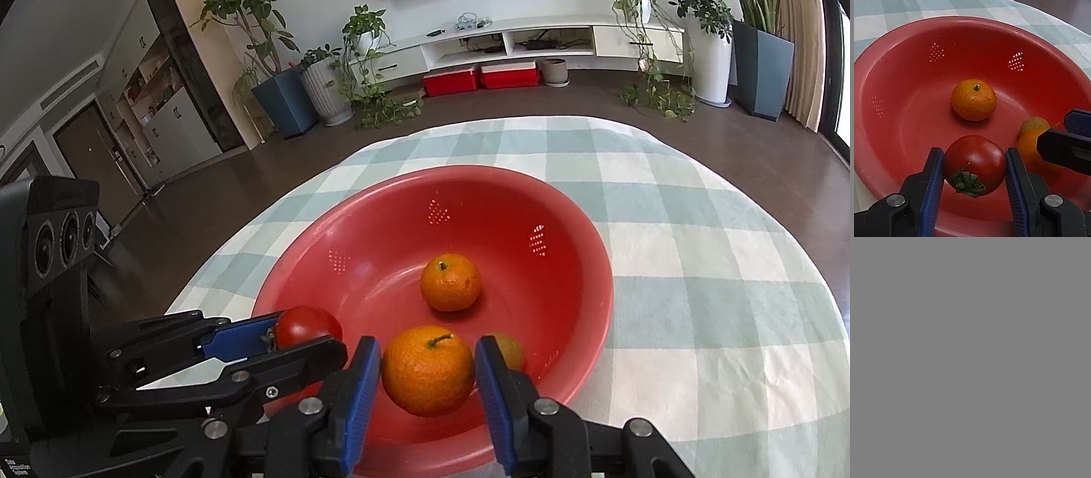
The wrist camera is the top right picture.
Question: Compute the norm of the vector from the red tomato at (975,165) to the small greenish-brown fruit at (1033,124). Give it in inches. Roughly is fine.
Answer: 4 in or so.

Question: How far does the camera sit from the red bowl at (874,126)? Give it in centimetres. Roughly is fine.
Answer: Close to 15 cm.

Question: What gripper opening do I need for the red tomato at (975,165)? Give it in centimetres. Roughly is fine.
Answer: I'd say 3 cm.

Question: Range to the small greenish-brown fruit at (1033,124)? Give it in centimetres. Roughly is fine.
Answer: Around 19 cm.

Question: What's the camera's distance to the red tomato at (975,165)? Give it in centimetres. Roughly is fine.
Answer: That's 10 cm.

